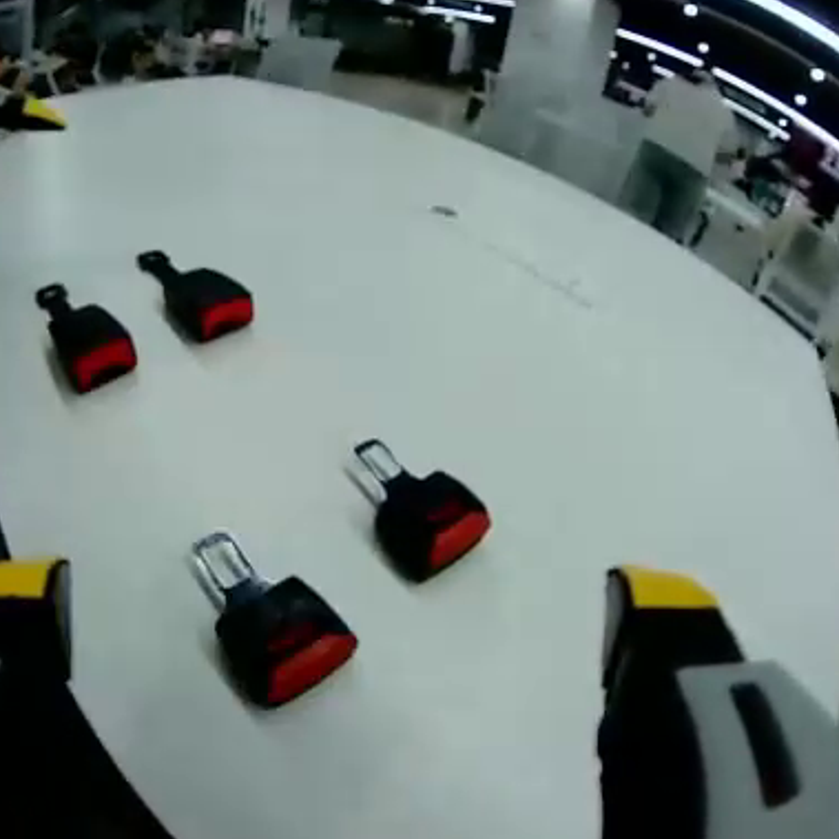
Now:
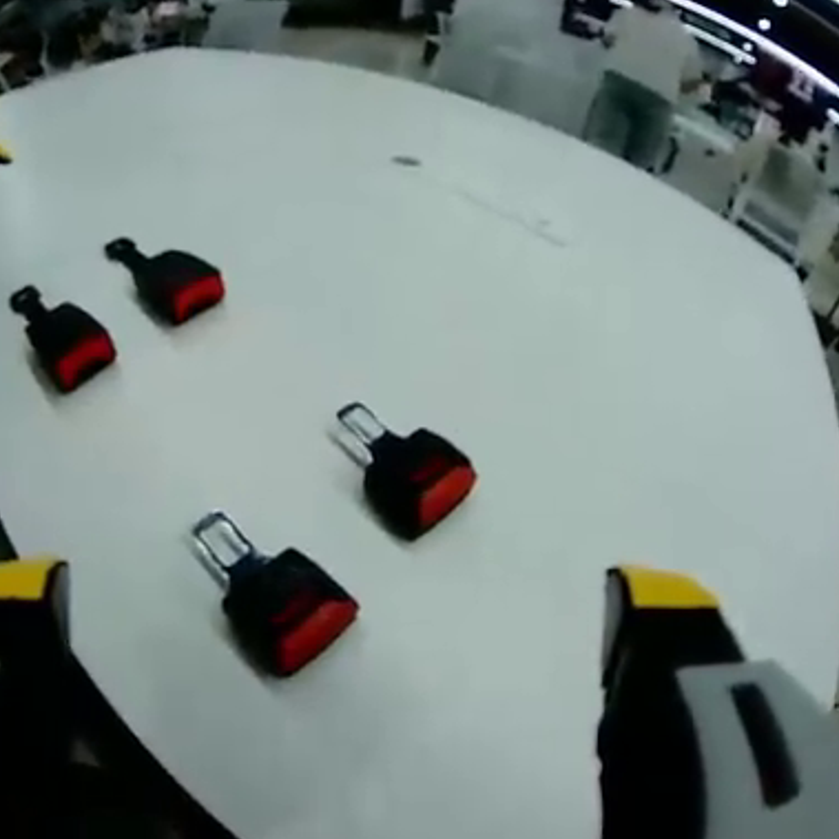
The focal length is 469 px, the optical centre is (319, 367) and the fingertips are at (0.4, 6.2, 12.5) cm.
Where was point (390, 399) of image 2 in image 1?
[407, 438]
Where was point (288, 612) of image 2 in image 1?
[284, 641]
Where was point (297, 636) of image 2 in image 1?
[291, 667]
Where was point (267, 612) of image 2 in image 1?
[262, 639]
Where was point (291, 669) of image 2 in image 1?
[279, 701]
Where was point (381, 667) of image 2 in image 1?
[379, 705]
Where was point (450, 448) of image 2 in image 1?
[466, 493]
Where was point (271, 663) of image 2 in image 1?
[259, 692]
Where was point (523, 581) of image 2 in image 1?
[528, 629]
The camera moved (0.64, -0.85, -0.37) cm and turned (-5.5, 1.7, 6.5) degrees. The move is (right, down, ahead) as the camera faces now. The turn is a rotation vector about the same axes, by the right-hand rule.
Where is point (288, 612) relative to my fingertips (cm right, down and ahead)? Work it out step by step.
Match in image 1: (284, 641)
Lens distortion: too large to triangulate
Depth by eye ~ 17.9 cm
Right of the camera ~ -1.3 cm
Down from the camera ~ 10.4 cm
From the fingertips = (right, down, depth) - fingertips = (-1.3, 10.4, 17.9) - (0.4, 6.2, 12.5) = (-1.7, 4.2, 5.4) cm
Would closing now pinch that exact spot? no
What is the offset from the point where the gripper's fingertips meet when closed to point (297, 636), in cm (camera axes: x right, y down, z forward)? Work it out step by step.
Match in image 1: (291, 667)
Lens distortion: too large to triangulate
Depth by eye ~ 17.4 cm
Right of the camera ~ -0.9 cm
Down from the camera ~ 11.3 cm
From the fingertips = (right, down, depth) - fingertips = (-0.9, 11.3, 17.4) - (0.4, 6.2, 12.5) = (-1.3, 5.1, 4.9) cm
Would closing now pinch that exact spot? no
